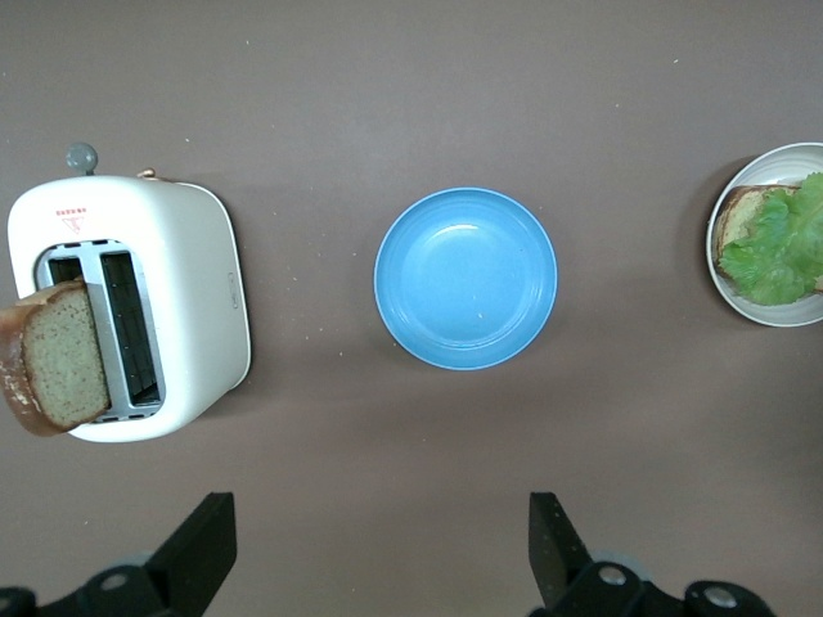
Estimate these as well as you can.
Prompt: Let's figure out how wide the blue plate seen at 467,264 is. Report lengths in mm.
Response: Approximately 198 millimetres.

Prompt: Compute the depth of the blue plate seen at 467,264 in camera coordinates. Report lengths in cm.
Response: Approximately 55.4 centimetres.

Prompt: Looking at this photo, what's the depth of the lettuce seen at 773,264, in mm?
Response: Approximately 532 millimetres.

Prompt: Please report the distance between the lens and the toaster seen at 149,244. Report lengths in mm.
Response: Approximately 393 millimetres.

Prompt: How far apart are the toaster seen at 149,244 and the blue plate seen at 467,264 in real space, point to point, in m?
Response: Approximately 0.313 metres.

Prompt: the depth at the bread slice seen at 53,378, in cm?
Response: Approximately 36.0 centimetres.

